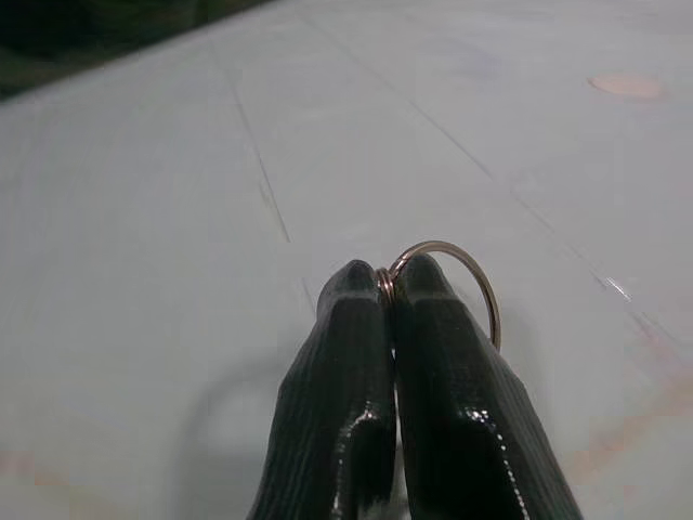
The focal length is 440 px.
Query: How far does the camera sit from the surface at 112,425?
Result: Approx. 0.118 meters.
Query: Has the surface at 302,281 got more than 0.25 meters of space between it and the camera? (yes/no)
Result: No.
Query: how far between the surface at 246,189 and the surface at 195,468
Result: Approx. 0.130 meters.
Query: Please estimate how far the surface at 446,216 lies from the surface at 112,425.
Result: Approx. 0.141 meters.
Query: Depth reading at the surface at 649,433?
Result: Approx. 0.113 meters.
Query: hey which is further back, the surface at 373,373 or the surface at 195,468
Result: The surface at 195,468.
